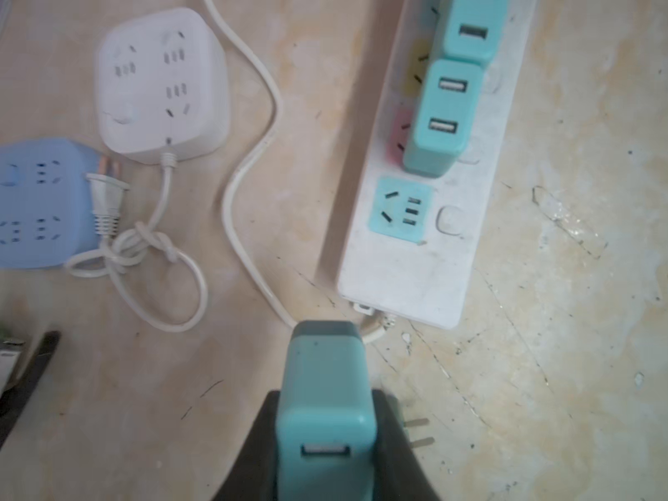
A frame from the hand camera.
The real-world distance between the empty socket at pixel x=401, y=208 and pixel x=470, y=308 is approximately 8.3 centimeters.
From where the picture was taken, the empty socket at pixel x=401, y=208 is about 17.9 centimeters away.
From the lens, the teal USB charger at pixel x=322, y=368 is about 8.2 centimeters away.
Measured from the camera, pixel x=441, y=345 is 20.0 centimeters away.
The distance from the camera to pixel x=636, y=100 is 18.9 centimeters.
